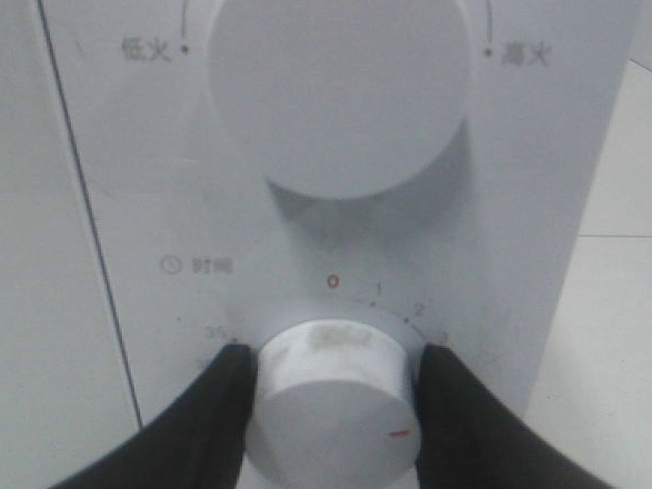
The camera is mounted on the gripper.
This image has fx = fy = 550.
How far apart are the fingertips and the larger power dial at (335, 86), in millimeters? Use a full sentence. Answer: The larger power dial at (335, 86) is located 69mm from the end effector's fingertips.
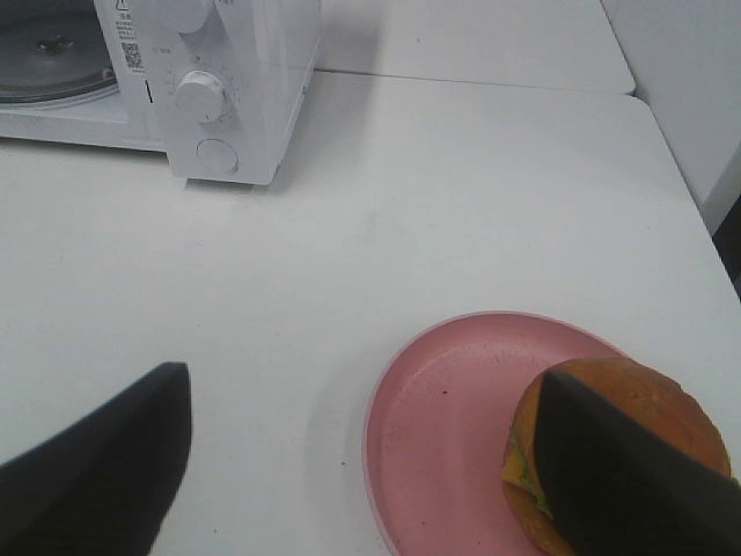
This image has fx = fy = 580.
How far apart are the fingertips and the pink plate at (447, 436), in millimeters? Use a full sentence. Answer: The pink plate at (447, 436) is located 272mm from the end effector's fingertips.
